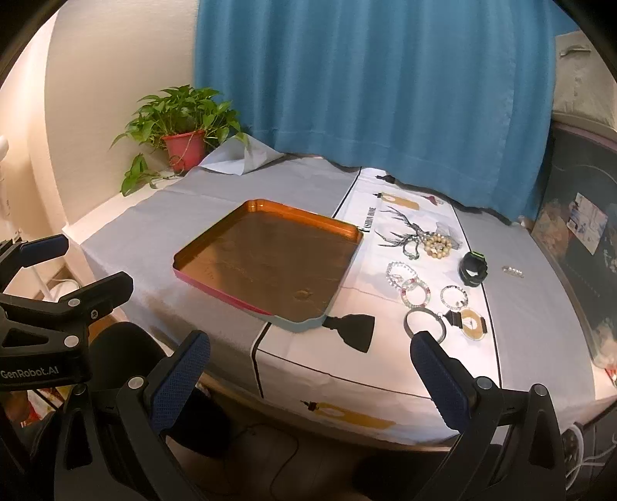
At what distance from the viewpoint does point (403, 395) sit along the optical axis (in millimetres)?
214

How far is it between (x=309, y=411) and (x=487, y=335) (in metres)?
0.29

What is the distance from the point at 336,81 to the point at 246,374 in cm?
80.5

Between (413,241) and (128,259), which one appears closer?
(128,259)

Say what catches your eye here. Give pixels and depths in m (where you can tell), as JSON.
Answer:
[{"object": "smaller beaded ring", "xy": [454, 296]}, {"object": "white printed runner", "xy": [385, 347], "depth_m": 0.261}, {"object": "black watch-like band", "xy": [472, 268]}, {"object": "dark plain bangle", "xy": [425, 324]}]

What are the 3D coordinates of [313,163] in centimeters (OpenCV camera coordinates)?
(1.5, -34.5, 79.1)

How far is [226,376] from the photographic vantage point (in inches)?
13.17

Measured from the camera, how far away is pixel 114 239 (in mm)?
384

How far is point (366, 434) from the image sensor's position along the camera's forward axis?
294 millimetres

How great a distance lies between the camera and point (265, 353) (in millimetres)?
248

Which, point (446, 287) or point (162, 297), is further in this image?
point (446, 287)

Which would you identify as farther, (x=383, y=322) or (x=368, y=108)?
(x=368, y=108)

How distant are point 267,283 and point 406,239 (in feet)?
0.96

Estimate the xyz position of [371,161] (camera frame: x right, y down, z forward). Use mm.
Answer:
(209, -332, 728)

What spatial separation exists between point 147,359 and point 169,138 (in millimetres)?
636

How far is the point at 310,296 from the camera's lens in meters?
0.32

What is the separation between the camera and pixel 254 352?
0.822 ft

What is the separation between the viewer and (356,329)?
279 mm
